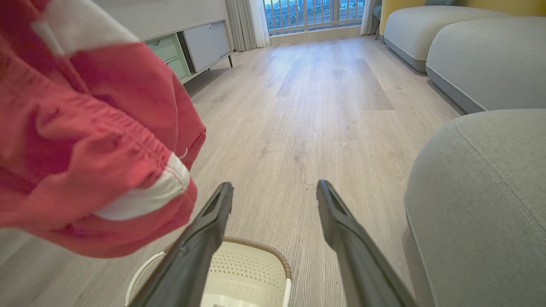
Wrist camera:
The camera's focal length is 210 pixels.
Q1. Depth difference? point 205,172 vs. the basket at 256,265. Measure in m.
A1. 0.49 m

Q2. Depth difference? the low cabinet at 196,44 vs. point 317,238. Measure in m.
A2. 1.26 m

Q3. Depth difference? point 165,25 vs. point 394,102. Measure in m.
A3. 0.72 m

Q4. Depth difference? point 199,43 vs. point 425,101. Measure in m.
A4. 0.71 m

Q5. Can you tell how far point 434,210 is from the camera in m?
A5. 0.38 m

